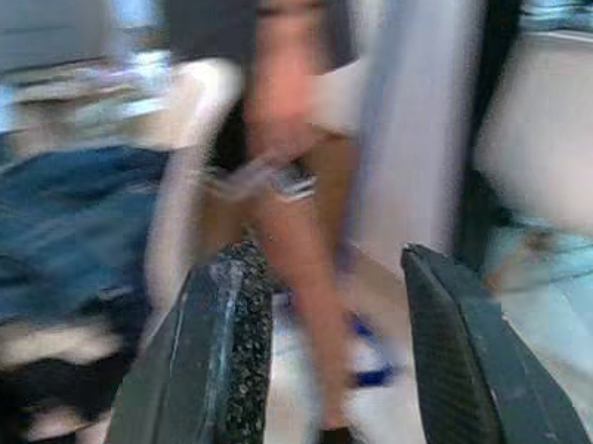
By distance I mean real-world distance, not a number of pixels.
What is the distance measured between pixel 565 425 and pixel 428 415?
0.025 meters

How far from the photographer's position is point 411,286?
0.333 ft

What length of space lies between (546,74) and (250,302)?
39.35 inches

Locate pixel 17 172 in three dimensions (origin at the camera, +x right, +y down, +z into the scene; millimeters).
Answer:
(-392, -69, 816)

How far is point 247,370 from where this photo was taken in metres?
0.079

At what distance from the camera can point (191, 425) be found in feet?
0.229

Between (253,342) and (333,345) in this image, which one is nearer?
(253,342)

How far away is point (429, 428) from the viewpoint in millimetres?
98

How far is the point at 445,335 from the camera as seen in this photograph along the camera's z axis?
0.088 meters

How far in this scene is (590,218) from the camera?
3.264 ft

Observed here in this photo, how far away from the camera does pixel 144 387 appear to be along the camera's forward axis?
79 mm

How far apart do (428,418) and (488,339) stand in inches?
0.82

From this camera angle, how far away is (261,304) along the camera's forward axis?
0.089m

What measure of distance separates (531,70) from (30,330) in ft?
2.758

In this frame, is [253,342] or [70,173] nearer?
[253,342]

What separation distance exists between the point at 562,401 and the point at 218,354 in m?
0.045

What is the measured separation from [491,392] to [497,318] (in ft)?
0.048

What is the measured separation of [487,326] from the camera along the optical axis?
0.085m

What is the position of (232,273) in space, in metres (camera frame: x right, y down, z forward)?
(-0.010, 0.008, 0.094)

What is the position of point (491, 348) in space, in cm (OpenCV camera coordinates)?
(2.6, 1.7, 8.2)
